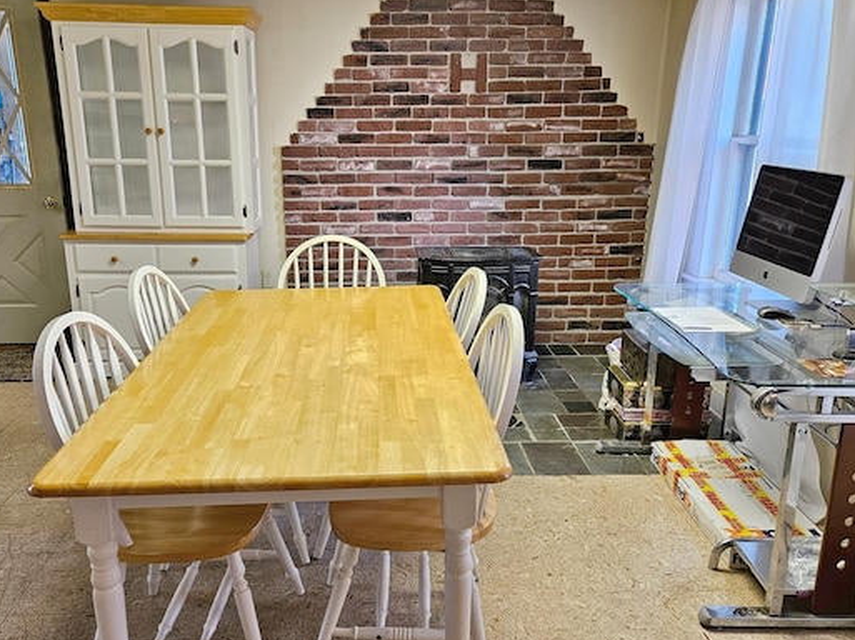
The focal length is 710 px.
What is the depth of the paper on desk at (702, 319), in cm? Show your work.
Edges: (650, 310), (754, 330)
Actual span ~ 31.1 cm
Span in the image = sqrt((754 - 650)**2 + (330 - 310)**2) = 106 px
Distance from the camera = focal length * actual span / span in the image = 710 * 31.1 / 106 = 208.3 cm
